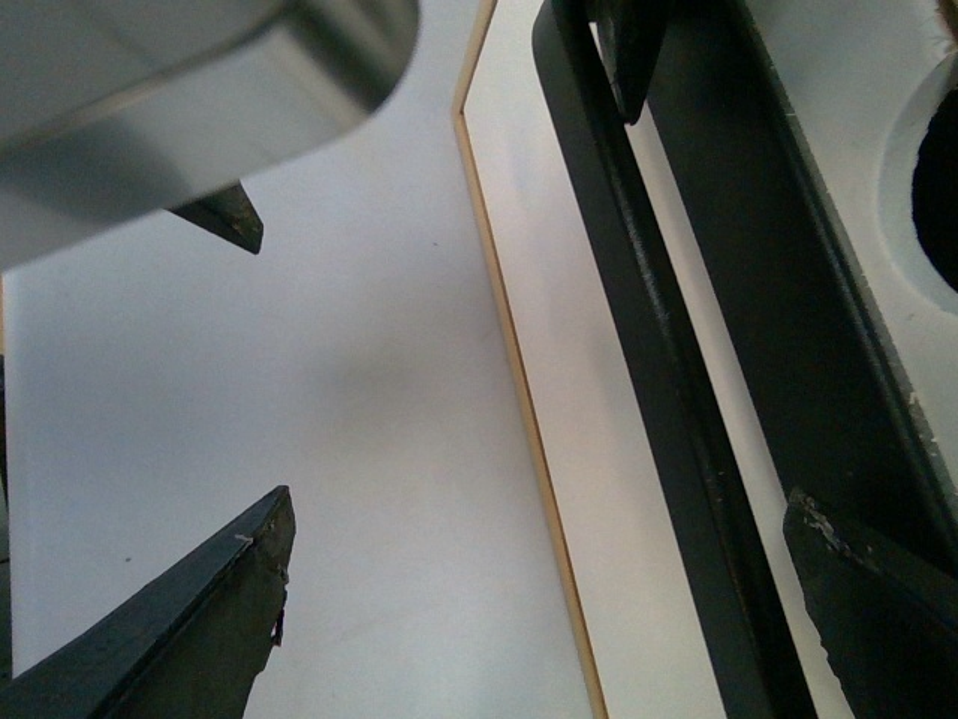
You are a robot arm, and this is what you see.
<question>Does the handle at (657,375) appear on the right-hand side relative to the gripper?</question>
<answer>Yes.</answer>
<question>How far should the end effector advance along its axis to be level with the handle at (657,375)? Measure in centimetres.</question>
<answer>0.6 cm.</answer>
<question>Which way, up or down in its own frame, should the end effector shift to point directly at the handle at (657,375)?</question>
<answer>Up.</answer>
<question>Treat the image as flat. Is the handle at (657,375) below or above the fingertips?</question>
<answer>Above.</answer>
